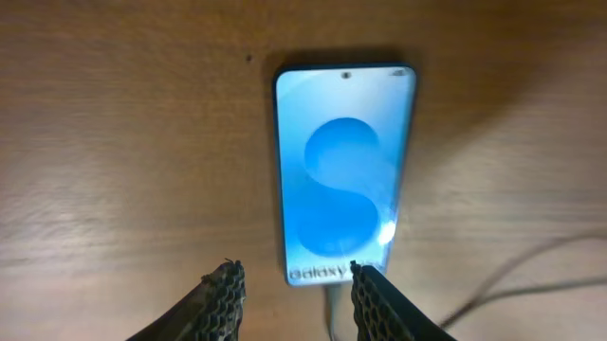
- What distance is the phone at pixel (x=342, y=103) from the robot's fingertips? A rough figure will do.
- 10 cm
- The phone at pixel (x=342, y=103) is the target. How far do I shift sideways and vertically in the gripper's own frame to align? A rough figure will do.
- 2 cm to the right / 3 cm up
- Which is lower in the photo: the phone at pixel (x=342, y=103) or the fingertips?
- the fingertips
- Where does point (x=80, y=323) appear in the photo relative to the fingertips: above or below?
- below
